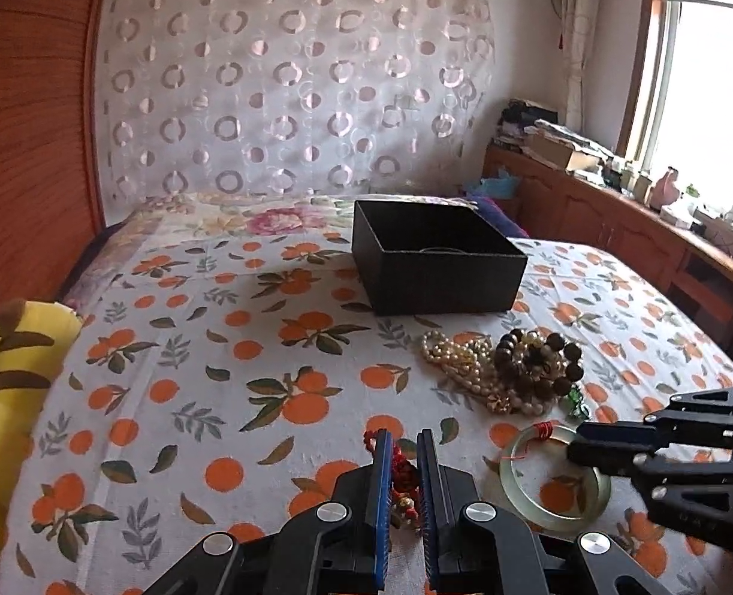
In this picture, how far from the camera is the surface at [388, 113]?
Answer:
Approximately 199.8 cm.
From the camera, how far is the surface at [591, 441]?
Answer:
Approximately 17.0 cm.
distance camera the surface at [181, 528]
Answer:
Approximately 13.4 cm.
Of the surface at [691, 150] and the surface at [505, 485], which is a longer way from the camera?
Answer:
The surface at [691, 150].
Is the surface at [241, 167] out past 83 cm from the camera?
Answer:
Yep.
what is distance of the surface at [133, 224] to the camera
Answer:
Approximately 105.2 cm.
